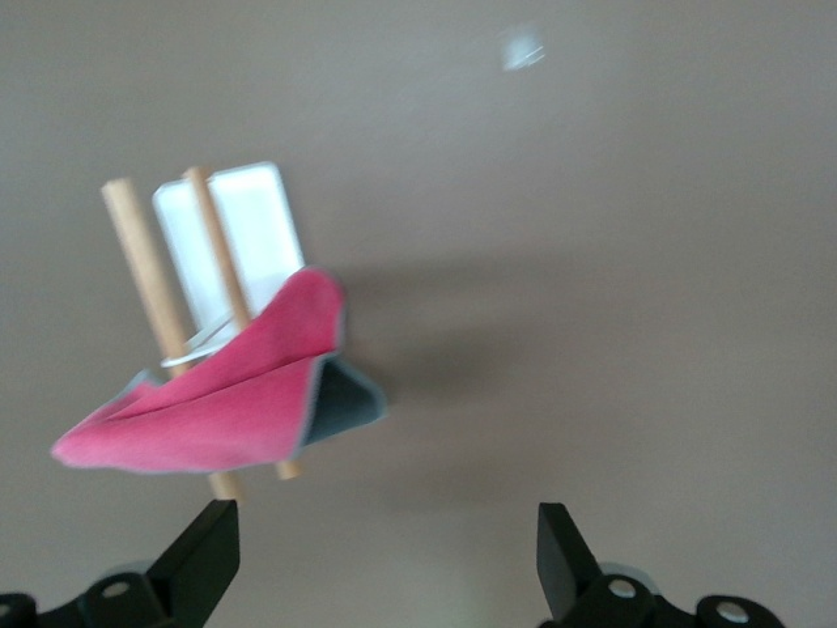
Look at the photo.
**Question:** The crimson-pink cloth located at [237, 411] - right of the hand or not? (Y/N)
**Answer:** N.

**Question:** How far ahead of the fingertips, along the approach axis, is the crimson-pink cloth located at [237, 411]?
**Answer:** Roughly 16.6 cm.

